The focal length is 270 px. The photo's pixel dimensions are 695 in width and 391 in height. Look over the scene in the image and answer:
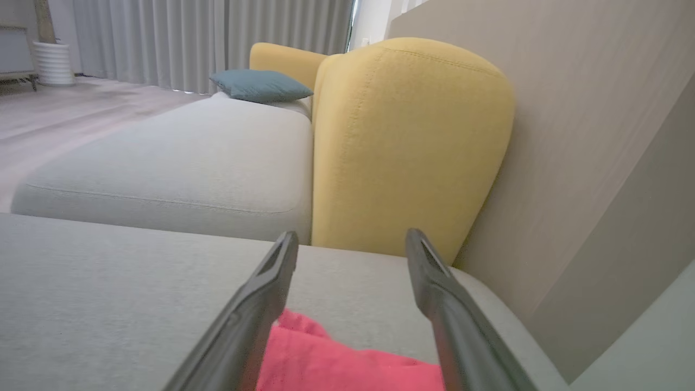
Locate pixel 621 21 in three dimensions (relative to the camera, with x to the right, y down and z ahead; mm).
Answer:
(350, -250, 316)

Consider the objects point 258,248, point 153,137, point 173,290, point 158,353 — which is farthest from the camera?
point 153,137

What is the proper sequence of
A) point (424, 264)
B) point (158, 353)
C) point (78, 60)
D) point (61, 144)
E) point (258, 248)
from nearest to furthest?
point (424, 264), point (158, 353), point (258, 248), point (61, 144), point (78, 60)

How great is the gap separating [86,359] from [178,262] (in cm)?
12.7

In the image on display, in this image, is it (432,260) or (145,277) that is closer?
(432,260)

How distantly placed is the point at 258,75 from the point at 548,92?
153.7 cm

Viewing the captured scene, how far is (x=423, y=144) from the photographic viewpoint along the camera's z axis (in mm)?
422

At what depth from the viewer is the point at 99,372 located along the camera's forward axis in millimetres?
185

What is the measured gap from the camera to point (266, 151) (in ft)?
2.453

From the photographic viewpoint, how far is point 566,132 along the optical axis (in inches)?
15.14

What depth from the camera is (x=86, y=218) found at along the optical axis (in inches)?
18.19

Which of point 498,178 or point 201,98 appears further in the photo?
point 201,98

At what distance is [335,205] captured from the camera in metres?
0.484

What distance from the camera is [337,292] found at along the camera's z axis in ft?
1.032

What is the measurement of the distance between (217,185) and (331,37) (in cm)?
329.9

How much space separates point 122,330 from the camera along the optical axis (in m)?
0.216

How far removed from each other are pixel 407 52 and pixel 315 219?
33.9cm

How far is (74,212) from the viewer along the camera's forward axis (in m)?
0.457

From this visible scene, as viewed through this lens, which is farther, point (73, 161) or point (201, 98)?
point (201, 98)

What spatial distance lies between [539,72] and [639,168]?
0.240 metres

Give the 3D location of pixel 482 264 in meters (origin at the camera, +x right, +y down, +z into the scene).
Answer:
(0.260, 0.093, 0.516)

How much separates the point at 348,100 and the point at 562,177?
0.339 meters

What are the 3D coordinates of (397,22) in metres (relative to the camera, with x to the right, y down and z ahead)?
(0.250, -0.977, 1.325)
